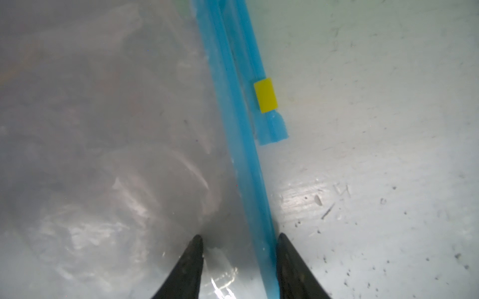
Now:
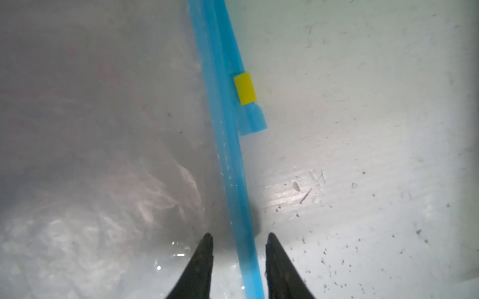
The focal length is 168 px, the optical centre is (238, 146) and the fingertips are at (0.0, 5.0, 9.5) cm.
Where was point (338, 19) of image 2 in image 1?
[369, 18]
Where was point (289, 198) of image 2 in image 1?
[310, 213]
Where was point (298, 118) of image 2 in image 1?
[323, 127]
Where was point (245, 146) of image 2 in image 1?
[264, 156]
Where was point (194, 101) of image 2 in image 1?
[209, 109]
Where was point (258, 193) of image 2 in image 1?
[276, 206]
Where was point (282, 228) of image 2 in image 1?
[301, 244]
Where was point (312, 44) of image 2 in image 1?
[339, 47]
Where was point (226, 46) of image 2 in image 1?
[244, 50]
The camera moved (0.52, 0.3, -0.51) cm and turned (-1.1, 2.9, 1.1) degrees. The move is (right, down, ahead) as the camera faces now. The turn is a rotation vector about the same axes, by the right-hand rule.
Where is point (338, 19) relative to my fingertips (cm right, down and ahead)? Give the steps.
Match in image 1: (369, 18)
Lens distortion: small
Without the rotation = (369, 18) rotated by (1.1, -2.9, -1.1) degrees = (355, 15)
Shift in x = 355 - 338 = 17 px
Pixels from centre = 355 - 238 = 117 px
Depth = (focal length * move right - pixels from centre * move ahead) / shift = (168 * 0.52 - 117 * (-0.51)) / 17 = (87.36 - (-59.67)) / 17 = 147.03 / 17 = 8.6 cm
Right of the camera ≈ 5.2 cm
Down from the camera ≈ -6.1 cm
Offset = (right, down, depth) - fingertips = (5.2, -6.1, 8.6) - (0.0, 5.0, 9.5) = (5.2, -11.1, -0.9) cm
Between the fingers? no
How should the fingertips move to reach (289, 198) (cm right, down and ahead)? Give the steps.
Match in image 1: (310, 213)
Lens distortion: small
Without the rotation = (310, 213) rotated by (1.1, -2.9, -1.1) degrees = (301, 207)
Shift in x = 301 - 289 = 12 px
Pixels from centre = 301 - 238 = 63 px
Depth = (focal length * move right - pixels from centre * move ahead) / shift = (168 * 0.52 - 63 * (-0.51)) / 12 = (87.36 - (-32.13)) / 12 = 119.49 / 12 = 10.0 cm
Right of the camera ≈ 3.1 cm
Down from the camera ≈ 2.9 cm
Offset = (right, down, depth) - fingertips = (3.1, 2.9, 10.0) - (0.0, 5.0, 9.5) = (3.1, -2.1, 0.5) cm
Between the fingers? maybe
